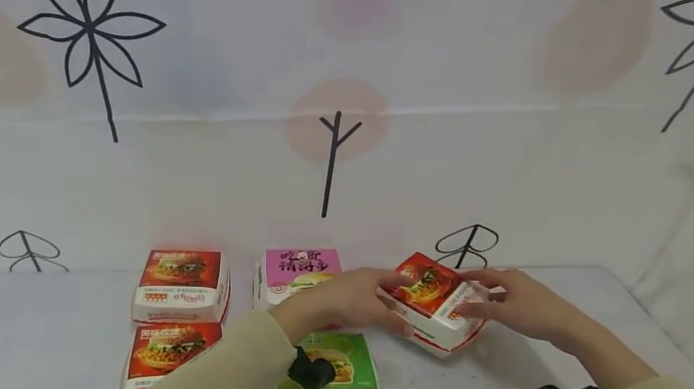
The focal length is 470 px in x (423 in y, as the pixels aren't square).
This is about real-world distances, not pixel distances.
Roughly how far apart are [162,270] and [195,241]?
0.218ft

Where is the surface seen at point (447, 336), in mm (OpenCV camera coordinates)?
(111, 182, 580)

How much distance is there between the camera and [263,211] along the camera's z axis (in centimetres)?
61.5

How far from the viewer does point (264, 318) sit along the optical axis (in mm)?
415

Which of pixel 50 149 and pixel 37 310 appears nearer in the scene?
pixel 50 149

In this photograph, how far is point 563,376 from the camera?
0.60 meters

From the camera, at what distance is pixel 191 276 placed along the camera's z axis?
22.83 inches

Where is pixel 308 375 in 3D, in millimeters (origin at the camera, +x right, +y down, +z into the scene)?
(-35, 184, 435)

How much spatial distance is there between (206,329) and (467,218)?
386 millimetres

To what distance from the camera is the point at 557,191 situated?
668 millimetres

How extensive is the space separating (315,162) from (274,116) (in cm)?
8.6

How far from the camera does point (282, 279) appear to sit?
0.60 metres

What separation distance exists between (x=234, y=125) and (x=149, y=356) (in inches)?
11.80

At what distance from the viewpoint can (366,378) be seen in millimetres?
500

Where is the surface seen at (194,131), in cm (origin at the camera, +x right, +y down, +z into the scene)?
(-17.5, -8.1, 52.3)

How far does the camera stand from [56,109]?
47.2 centimetres

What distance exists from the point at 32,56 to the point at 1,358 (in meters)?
0.41

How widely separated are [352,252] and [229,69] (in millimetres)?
338

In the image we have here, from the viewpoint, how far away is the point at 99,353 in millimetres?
556

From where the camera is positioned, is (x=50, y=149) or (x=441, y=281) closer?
(x=50, y=149)
